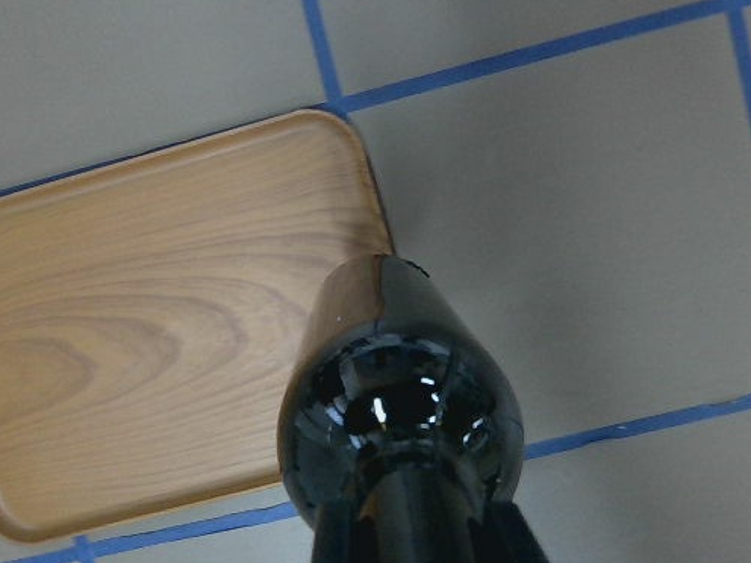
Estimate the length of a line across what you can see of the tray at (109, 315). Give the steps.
Physical span ≈ 22.7 cm
Opposite edges: (116, 163), (214, 497)
Span in pixels = √((214 − 116)² + (497 − 163)²) = 348 px
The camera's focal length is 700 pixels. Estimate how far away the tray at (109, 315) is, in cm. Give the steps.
Distance from the camera = focal length × physical span ÷ span in pixels = 700 × 22.7 ÷ 348 = 45.7 cm
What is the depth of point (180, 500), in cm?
46.8
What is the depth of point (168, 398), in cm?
45.9
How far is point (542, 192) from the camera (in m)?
0.435
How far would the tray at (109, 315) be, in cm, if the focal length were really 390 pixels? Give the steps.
Distance from the camera = focal length × physical span ÷ span in pixels = 390 × 22.7 ÷ 348 = 25.4 cm
